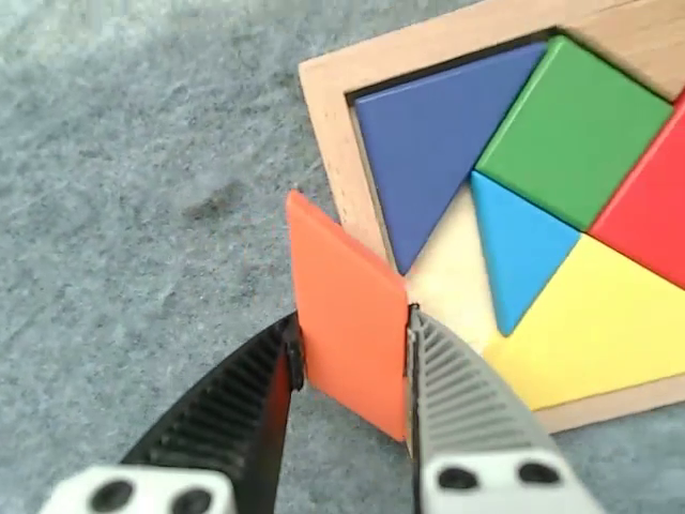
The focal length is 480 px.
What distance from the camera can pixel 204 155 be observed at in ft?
0.43

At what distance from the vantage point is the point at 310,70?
0.12m

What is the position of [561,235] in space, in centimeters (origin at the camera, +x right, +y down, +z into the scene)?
(5.6, -0.6, 12.5)

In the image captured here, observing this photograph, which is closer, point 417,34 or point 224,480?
point 224,480

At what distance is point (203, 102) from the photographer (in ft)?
0.42

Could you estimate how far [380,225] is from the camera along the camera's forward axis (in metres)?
0.13

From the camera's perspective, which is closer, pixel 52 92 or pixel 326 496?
pixel 52 92

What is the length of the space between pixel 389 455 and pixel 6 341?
0.407ft

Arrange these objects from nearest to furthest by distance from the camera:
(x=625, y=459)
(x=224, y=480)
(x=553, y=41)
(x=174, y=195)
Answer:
(x=224, y=480), (x=553, y=41), (x=174, y=195), (x=625, y=459)

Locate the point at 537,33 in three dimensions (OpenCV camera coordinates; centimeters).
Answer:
(4.5, -5.2, 11.2)

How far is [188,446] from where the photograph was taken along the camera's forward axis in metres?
0.08

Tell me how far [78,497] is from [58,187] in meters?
0.09

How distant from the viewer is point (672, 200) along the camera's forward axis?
12.2 centimetres

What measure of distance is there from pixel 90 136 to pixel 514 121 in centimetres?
11.0

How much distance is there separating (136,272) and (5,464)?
8.6 cm

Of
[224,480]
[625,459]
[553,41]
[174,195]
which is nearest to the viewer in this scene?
[224,480]

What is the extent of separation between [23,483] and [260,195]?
130 mm

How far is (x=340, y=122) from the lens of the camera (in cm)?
12.0

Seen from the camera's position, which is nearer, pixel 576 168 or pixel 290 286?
pixel 576 168

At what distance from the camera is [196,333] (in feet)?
0.48

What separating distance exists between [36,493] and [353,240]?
14.3 centimetres

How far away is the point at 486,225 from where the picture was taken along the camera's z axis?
125 mm

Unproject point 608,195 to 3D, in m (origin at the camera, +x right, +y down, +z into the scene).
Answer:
(0.067, -0.015, 0.121)
